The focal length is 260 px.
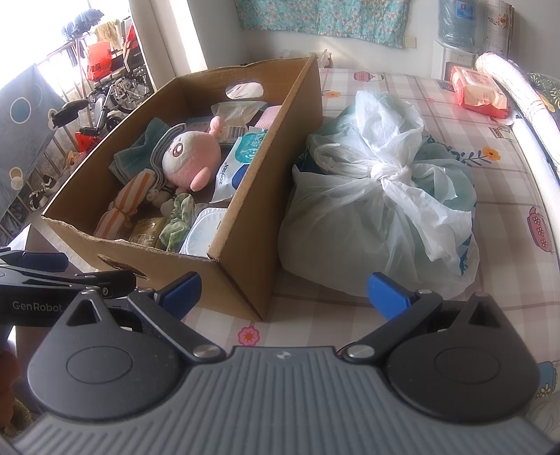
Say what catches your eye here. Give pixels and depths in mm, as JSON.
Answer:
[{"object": "red pack", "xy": [478, 89], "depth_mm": 419}]

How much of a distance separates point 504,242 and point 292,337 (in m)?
0.310

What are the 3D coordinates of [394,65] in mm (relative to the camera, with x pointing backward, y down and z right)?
(-1515, -1075, 800)

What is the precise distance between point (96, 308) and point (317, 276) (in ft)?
0.682

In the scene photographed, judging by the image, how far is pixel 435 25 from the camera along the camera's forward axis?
115.7 centimetres

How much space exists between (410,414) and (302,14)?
1995mm

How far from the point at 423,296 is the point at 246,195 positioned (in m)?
0.138

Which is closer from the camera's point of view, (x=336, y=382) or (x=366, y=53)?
(x=336, y=382)

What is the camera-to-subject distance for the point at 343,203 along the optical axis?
0.228 meters

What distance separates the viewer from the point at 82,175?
30.7 centimetres

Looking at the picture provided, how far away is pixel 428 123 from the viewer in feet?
1.547

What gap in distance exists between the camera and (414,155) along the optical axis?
0.739 feet

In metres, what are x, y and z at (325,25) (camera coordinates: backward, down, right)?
(-1.420, -1.309, 0.295)

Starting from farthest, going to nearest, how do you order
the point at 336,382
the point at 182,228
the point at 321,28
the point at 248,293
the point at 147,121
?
1. the point at 321,28
2. the point at 147,121
3. the point at 182,228
4. the point at 248,293
5. the point at 336,382

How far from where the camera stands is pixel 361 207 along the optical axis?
235 millimetres

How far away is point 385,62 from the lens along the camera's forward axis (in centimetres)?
152.0

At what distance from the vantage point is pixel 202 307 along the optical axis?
0.268 m

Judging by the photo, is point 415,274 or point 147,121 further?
point 147,121
